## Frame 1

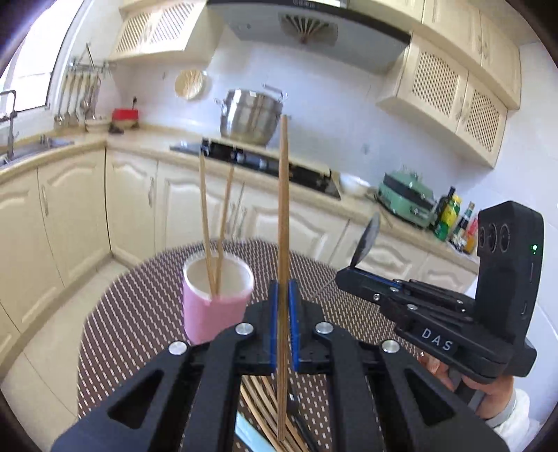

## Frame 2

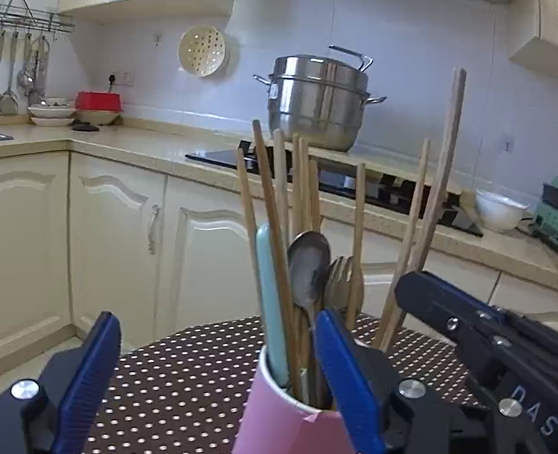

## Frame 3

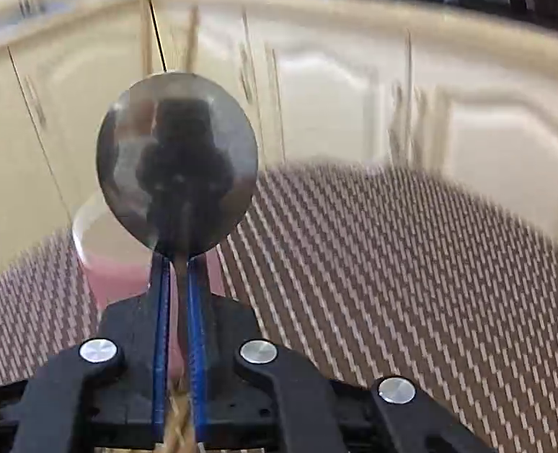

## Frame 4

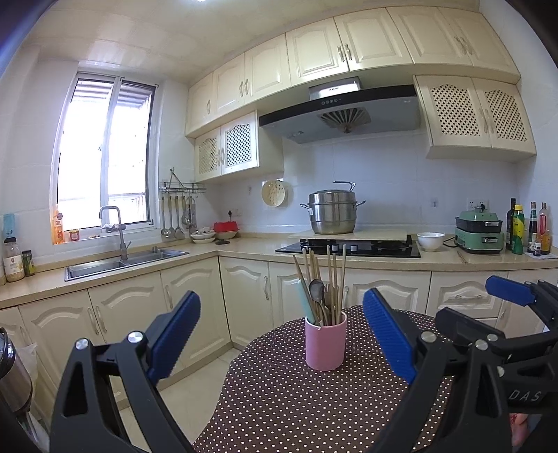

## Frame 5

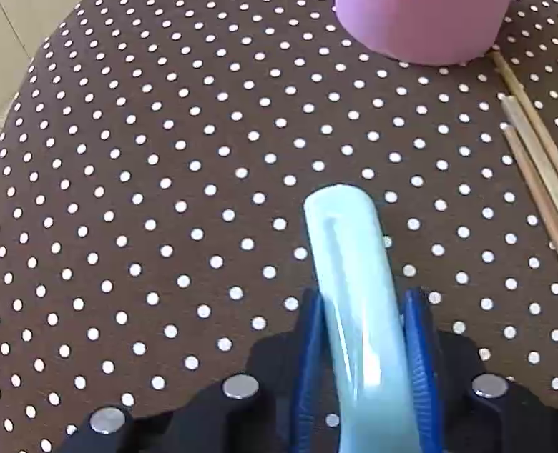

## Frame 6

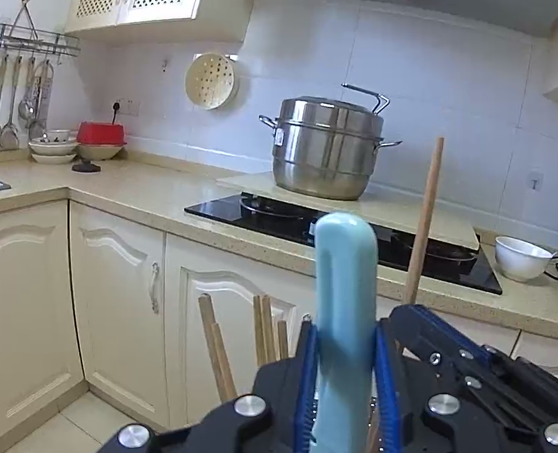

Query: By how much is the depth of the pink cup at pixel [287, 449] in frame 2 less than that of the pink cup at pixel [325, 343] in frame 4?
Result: 17.8 cm
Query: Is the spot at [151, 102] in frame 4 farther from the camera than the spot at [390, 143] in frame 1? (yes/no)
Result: yes
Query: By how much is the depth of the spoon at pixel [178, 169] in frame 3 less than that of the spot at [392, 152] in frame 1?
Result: 101.0 cm
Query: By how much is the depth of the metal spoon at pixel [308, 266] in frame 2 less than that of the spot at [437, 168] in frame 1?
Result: 87.8 cm
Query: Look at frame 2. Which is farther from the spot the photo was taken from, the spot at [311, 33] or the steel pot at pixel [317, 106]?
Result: the spot at [311, 33]
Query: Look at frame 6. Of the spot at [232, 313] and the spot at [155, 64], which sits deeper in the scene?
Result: the spot at [155, 64]
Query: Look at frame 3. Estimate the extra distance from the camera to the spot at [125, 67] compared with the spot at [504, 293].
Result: 83.1 cm
